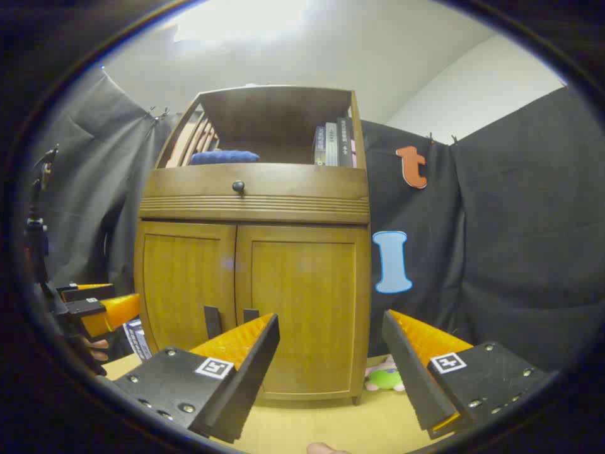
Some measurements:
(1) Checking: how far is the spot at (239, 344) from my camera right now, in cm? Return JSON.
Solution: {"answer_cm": 9.9}
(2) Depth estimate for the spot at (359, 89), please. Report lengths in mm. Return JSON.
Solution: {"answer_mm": 1480}
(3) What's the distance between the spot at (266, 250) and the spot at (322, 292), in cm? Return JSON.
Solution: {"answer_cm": 14.4}
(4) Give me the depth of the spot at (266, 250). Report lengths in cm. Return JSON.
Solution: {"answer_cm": 39.0}
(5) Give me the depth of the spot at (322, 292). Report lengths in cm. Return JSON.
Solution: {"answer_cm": 37.5}
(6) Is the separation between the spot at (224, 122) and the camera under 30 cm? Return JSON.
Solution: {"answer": false}
